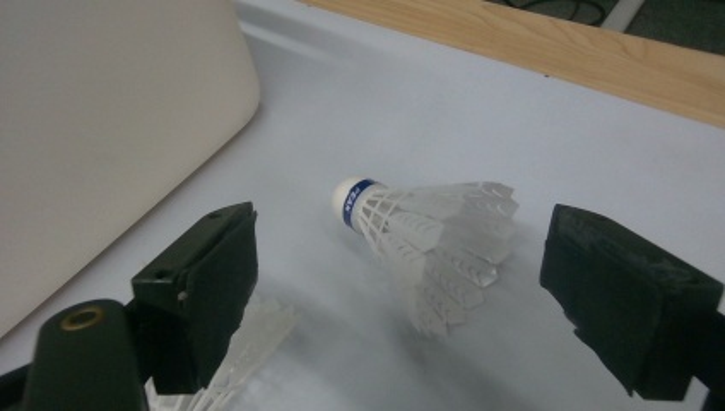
The white shuttlecock at (428, 232): less than 20 centimeters from camera? Reply YES or NO.

YES

I'd like the distance from the camera to the spot at pixel (288, 137). Report lengths in centimeters.

23.0

What distance separates the spot at pixel (402, 211) from the camera, in centimeters?

14.1

Determine whether the spot at pixel (589, 319) is positioned farther from the camera than the spot at pixel (616, 187). Reply YES or NO.

NO

what is distance of the spot at pixel (320, 214) to the camera
Report lengths in centimeters.

19.7

Give me the depth of the spot at pixel (315, 41). Report lengths in centimeters.

28.2

